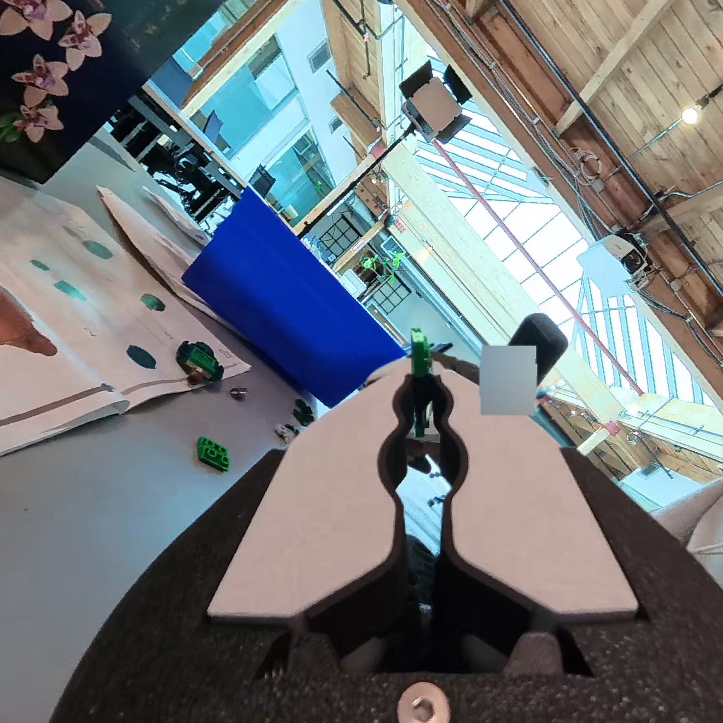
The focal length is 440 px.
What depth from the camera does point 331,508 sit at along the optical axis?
8.0cm

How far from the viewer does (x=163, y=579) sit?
0.071 metres

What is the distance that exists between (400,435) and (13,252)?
23.5cm

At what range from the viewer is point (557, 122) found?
12.987 ft

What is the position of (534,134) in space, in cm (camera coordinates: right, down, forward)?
(155.1, -196.1, 393.0)

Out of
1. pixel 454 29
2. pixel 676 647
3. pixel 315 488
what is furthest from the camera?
pixel 454 29

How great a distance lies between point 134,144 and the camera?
125.27 inches

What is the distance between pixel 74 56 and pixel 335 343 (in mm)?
262

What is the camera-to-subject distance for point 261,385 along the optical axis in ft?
1.318

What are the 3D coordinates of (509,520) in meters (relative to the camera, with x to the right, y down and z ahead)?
(0.026, 0.029, 0.072)

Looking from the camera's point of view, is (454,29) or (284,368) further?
(454,29)

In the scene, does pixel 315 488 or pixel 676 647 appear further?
pixel 315 488

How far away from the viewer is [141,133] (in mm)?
3133

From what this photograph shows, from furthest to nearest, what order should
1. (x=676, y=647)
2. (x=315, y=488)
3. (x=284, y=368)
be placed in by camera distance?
(x=284, y=368) > (x=315, y=488) > (x=676, y=647)

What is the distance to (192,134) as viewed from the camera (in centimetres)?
275.5

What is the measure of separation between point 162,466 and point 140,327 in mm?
129

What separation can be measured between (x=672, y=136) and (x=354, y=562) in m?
4.250

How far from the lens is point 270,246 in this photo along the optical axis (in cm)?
42.8

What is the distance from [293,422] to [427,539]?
9.573 ft

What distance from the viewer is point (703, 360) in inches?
147.70

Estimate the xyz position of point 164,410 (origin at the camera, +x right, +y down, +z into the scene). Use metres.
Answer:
(-0.099, 0.028, 0.242)

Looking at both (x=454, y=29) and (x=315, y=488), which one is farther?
(x=454, y=29)

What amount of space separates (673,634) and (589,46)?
4399mm
